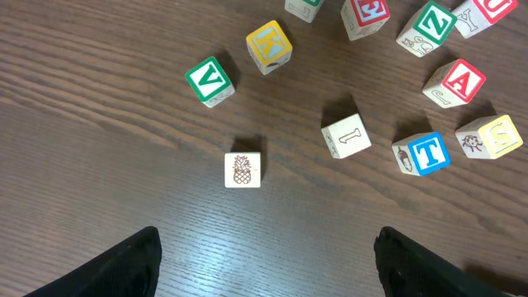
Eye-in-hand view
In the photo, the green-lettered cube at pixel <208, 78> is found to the left of the gripper.
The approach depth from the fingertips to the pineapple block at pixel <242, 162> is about 129 mm.
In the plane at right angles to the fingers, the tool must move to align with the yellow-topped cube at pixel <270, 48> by 4 mm to the right and 49 mm up.
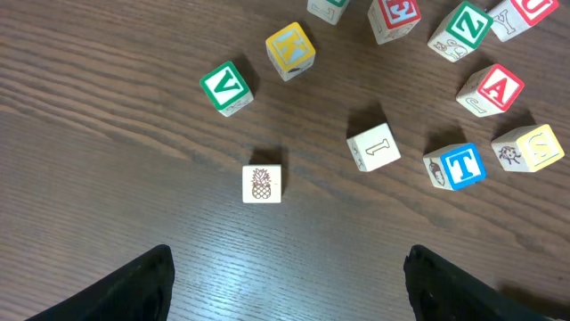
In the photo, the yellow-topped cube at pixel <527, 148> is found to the right of the gripper.
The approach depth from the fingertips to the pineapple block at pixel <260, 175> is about 129 mm.
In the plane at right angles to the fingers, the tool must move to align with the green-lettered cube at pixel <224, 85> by 48 mm to the left and 26 mm up.
